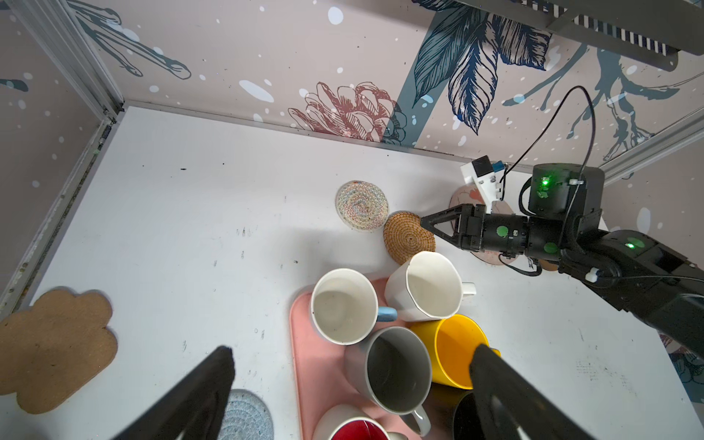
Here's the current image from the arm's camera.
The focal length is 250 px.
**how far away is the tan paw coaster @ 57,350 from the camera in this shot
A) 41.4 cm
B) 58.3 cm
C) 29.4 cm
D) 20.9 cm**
C) 29.4 cm

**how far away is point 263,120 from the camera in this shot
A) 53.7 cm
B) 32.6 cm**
A) 53.7 cm

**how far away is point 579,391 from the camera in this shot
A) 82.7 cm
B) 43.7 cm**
B) 43.7 cm

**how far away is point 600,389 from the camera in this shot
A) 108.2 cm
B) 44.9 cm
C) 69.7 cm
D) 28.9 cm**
B) 44.9 cm

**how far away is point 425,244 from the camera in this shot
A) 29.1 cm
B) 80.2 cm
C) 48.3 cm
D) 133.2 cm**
C) 48.3 cm

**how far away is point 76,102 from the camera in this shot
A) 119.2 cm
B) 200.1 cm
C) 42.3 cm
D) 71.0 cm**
C) 42.3 cm

